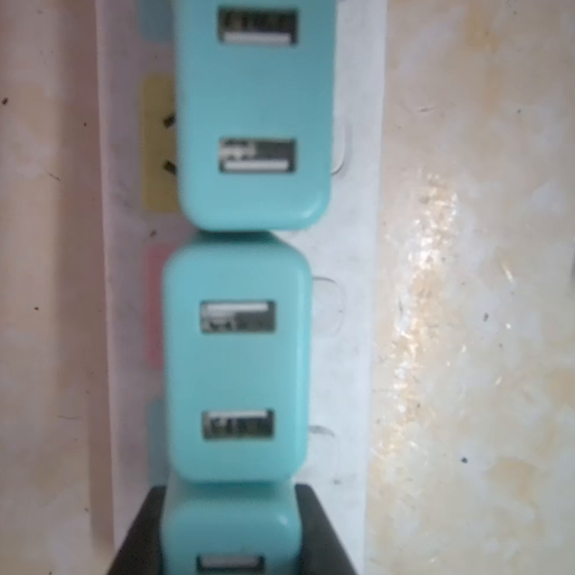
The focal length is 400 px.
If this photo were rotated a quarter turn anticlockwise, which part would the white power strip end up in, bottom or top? bottom
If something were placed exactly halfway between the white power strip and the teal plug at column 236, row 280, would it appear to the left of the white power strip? no
